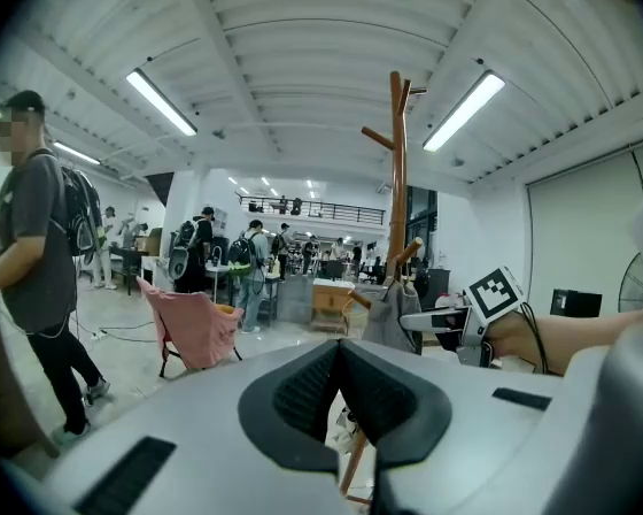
So is the stand at pixel 399,194 further from the camera than 0.7 m, would you say? Format: JSON
Answer:
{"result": false}
In three-dimensional space, how far apart are the stand at pixel 399,194 and the spot at 243,339 in m? Round it. Format: JSON
Answer:
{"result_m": 2.7}
Say how far the spot at 356,159 is from the spot at 473,159. [m] Round it. Format: JSON
Answer:
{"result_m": 2.2}
the depth at the spot at 243,339 in m? Round it. Format: JSON
Answer:
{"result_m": 2.3}
What distance is the spot at 356,159 from the camera at in m? Round it. Format: JSON
Answer:
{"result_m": 3.0}
What is the depth value of the spot at 368,152 in m? Round it. Format: JSON
Answer:
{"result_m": 2.8}
Which of the spot at 473,229 and the spot at 473,159 is at the front, depth-wise? Format: JSON
Answer:
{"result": "spot at 473,159"}
